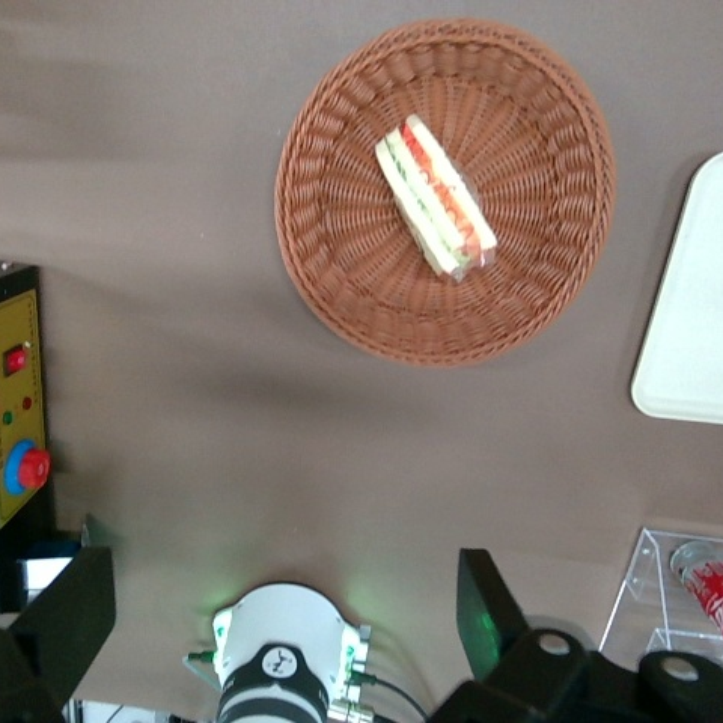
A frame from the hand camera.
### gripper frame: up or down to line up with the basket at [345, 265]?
To aim directly at the basket at [345, 265], the end effector must shift, in its own frame, up.

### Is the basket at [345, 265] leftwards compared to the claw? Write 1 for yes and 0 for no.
0

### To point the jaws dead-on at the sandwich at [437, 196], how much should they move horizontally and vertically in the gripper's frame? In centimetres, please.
Shift 9.7 centimetres to the right and 13.8 centimetres up.

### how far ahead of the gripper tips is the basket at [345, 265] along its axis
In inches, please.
Approximately 16.9 inches.

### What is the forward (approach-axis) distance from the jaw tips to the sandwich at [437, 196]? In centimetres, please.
Something like 33.3 centimetres.

